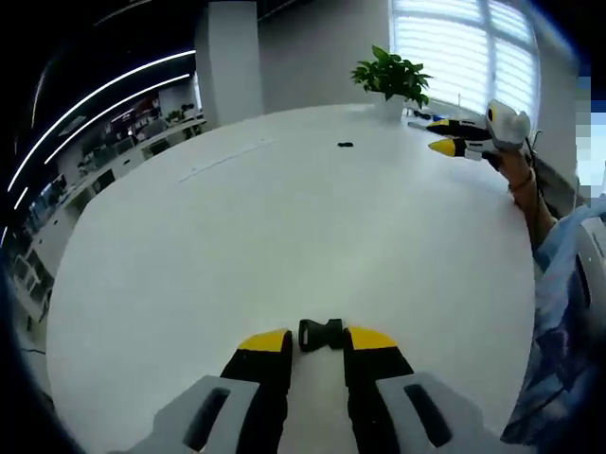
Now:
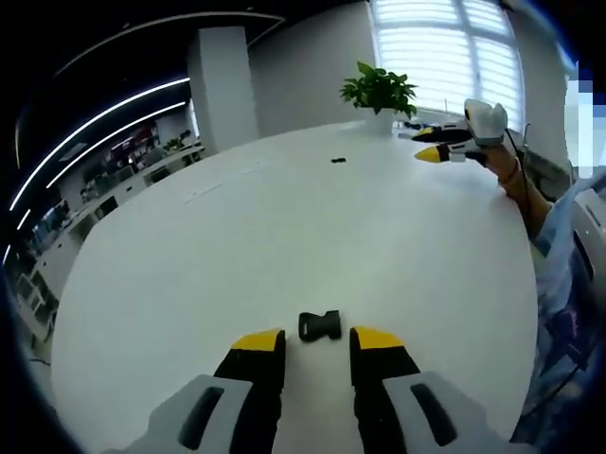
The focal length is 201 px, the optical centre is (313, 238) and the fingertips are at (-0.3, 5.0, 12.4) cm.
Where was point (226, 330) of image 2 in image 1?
[226, 326]
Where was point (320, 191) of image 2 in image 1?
[325, 178]
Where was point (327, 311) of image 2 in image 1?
[329, 319]
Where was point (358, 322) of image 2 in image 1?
[354, 322]
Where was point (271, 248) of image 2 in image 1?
[269, 239]
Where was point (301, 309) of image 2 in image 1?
[302, 315]
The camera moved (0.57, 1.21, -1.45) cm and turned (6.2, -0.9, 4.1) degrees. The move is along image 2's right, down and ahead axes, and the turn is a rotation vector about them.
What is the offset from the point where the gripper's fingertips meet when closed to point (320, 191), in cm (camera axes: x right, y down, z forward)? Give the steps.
Match in image 1: (325, 178)
Lens distortion: small
Corrected for the turn = (325, 178) rotated by (-6.2, 0.9, -4.1) degrees = (324, 200)
Shift in y = 200 - 191 = 9 px, too small to triangulate
Depth ≈ 30.8 cm
Right of the camera ≈ 1.2 cm
Down from the camera ≈ -7.3 cm
Offset = (right, down, depth) - fingertips = (1.2, -7.3, 30.8) - (-0.3, 5.0, 12.4) = (1.5, -12.3, 18.4) cm
Would the fingertips close on that exact spot? no
